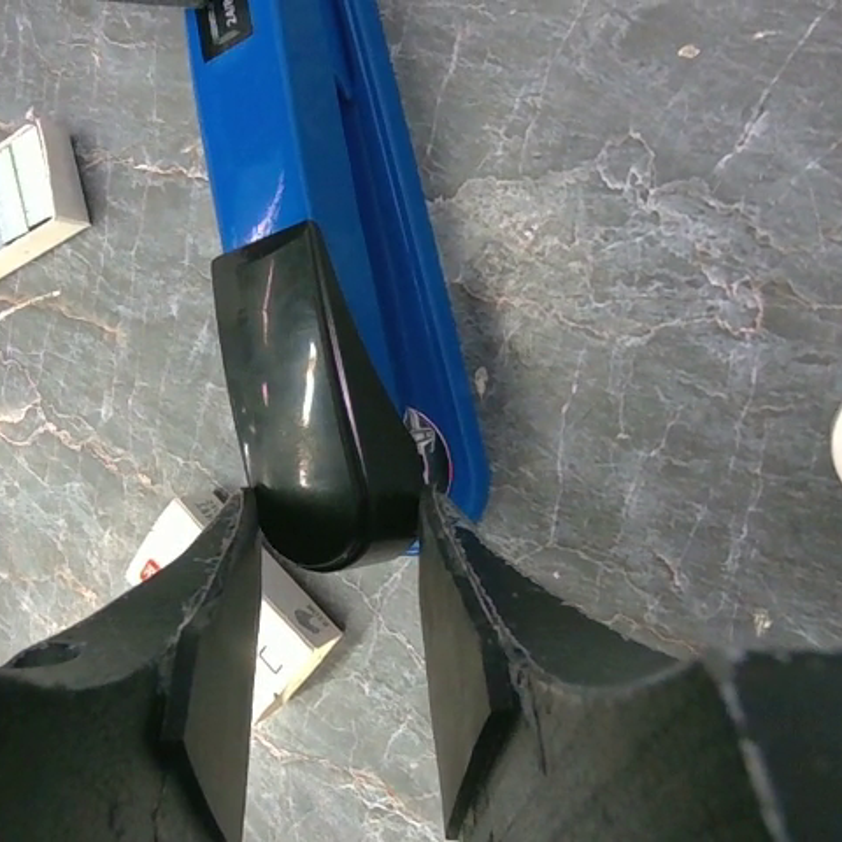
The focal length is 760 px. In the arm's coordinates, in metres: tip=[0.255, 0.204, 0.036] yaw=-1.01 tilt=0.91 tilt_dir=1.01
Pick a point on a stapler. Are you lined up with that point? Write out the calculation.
Stapler: at (348, 385)
Where the gripper would land if lowered straight down: (344, 508)
Offset right in the image: about 0.008 m
Offset up in the image: about 0.024 m
Image right, in the arm's axes = (cos(yaw), sin(yaw)) = (cos(-1.01), sin(-1.01)) = (0.532, -0.847)
Image up, in the arm's axes = (-sin(yaw), cos(yaw)) = (0.847, 0.532)
Move = offset right * image right + offset up * image up = 0.008 * (0.532, -0.847) + 0.024 * (0.847, 0.532) = (0.025, 0.006) m
Target = tip + move = (0.255, 0.204) + (0.025, 0.006) = (0.280, 0.210) m
Distance to move = sqrt(0.025^2 + 0.006^2) = 0.026 m
Lined up (within 0.02 m)? 0.026 >= 0.02, so no
